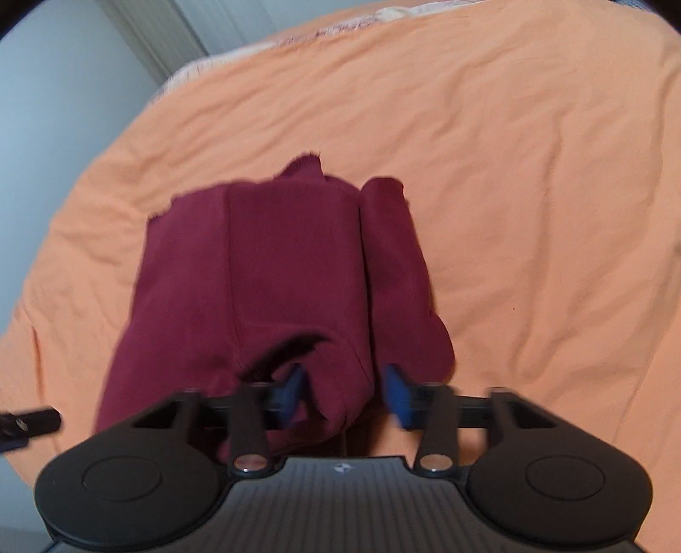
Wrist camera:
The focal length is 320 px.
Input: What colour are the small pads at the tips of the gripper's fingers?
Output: Blue
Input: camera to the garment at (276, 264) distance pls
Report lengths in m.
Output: 0.160 m
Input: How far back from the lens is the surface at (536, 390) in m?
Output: 0.154 m
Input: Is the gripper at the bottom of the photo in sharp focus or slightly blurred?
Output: Slightly blurred
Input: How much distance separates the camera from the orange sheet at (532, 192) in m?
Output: 0.204 m
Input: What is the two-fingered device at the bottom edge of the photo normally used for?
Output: Gripping and picking up objects
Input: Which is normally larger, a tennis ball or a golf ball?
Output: A tennis ball
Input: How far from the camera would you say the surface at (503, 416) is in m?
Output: 0.072 m
